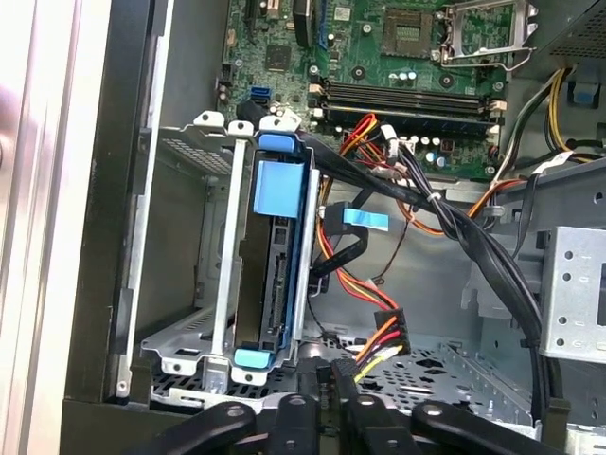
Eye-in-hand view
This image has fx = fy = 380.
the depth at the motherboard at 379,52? 0.323 m.
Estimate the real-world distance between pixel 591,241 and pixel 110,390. 0.233 m.
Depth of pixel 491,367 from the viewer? 0.285 m.
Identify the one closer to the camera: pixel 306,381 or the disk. Pixel 306,381.
